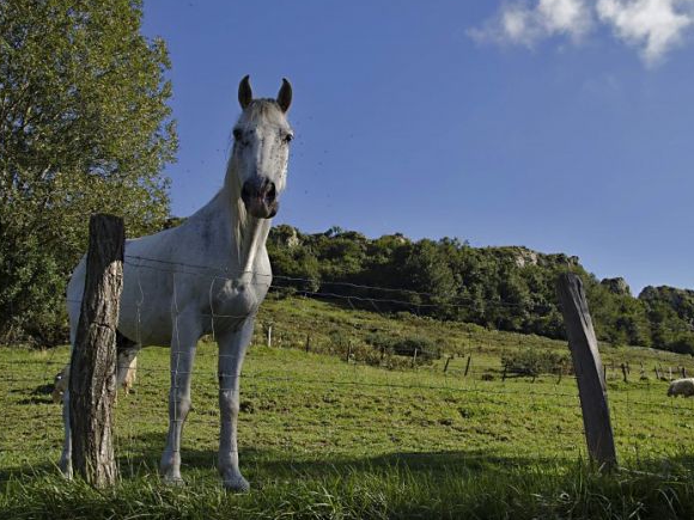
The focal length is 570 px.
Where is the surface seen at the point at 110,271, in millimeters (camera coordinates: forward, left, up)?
(3918, 1618, -82)

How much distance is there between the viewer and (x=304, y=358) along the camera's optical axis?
2307cm

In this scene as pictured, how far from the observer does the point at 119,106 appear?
20534mm

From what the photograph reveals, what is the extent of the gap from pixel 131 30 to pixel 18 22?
13.3 feet

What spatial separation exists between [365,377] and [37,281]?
39.4ft

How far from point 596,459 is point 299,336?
29.3 meters

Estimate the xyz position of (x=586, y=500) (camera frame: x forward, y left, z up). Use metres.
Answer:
(3.47, -1.46, -1.47)

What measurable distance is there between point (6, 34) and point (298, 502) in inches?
884

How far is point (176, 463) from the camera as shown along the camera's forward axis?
14.5 ft

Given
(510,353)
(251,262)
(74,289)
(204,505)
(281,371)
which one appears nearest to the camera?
(204,505)

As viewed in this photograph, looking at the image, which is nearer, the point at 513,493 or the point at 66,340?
the point at 513,493

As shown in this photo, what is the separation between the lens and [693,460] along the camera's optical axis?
4.24 metres

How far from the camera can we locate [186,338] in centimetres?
463

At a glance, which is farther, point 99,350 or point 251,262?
point 251,262

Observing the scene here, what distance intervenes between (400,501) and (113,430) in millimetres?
1954

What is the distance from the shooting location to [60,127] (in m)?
20.8

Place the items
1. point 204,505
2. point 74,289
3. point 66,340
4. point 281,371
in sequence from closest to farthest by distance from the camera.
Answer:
point 204,505
point 74,289
point 281,371
point 66,340

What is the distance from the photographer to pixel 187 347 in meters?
4.62

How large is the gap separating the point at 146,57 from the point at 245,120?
2107cm

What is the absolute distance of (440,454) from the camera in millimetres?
8098

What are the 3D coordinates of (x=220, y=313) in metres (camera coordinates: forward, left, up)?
(4.76, 1.05, -0.45)

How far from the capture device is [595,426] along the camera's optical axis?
455 cm

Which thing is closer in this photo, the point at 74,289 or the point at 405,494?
the point at 405,494
